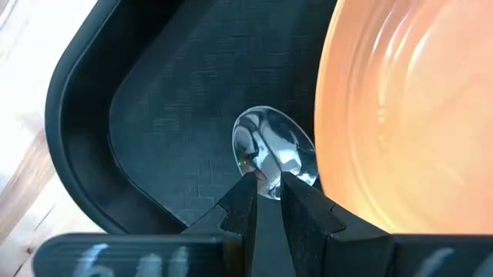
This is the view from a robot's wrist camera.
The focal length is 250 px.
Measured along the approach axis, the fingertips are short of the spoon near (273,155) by 3 centimetres.
